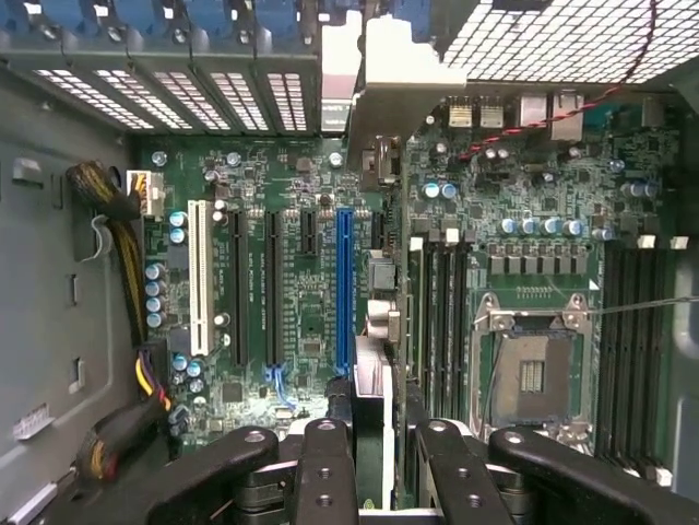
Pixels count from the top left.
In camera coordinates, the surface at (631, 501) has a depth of 78 mm.
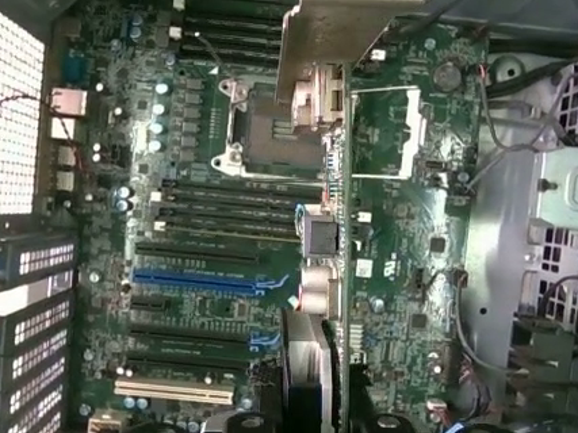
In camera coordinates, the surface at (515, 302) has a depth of 418 mm.
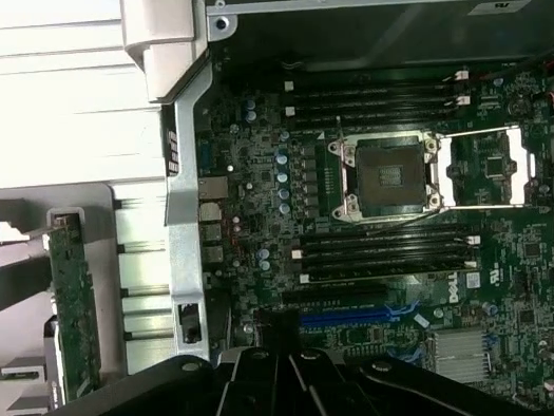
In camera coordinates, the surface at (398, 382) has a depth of 99 mm.
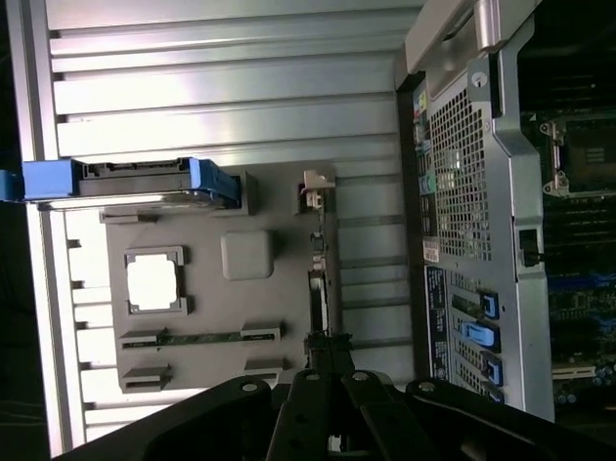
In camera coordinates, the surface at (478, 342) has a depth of 241 mm.
